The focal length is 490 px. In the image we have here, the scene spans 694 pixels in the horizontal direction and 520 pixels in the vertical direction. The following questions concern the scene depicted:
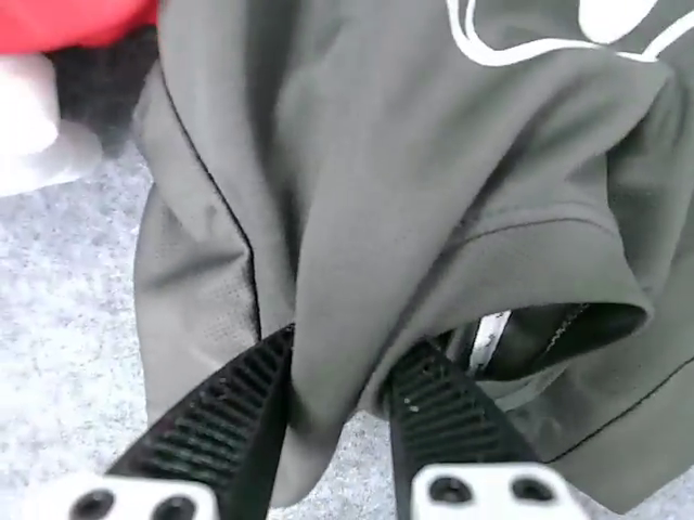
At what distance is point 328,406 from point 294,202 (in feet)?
0.176

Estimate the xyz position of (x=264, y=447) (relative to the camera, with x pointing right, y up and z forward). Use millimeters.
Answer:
(-14, -38, 96)

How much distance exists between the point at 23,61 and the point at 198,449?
0.106m

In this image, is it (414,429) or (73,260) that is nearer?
(414,429)

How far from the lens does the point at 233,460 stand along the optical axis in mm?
83

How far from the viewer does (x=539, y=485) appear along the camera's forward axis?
7.4cm

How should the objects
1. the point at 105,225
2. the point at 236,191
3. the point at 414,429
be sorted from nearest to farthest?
the point at 414,429 < the point at 236,191 < the point at 105,225

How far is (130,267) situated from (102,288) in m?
0.014

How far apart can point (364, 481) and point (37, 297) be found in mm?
145

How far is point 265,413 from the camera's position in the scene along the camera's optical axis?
0.097 metres

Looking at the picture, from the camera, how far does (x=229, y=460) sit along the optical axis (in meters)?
0.083

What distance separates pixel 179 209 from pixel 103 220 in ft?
0.167

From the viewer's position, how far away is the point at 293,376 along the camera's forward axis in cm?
11.7

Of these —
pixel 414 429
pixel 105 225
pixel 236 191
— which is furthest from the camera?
pixel 105 225

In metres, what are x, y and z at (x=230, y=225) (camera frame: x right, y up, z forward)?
(-0.028, 0.007, 0.134)

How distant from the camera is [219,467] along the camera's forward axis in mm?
82

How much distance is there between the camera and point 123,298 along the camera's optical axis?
0.182 meters

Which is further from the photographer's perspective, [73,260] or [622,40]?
[73,260]

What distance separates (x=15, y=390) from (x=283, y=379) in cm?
13.8

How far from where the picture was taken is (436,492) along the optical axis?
7.4 cm

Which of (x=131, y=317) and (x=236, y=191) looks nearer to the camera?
(x=236, y=191)

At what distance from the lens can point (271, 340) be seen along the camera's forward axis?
120 millimetres

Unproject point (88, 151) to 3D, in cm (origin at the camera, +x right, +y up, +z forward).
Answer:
(-7.7, 3.2, 15.5)
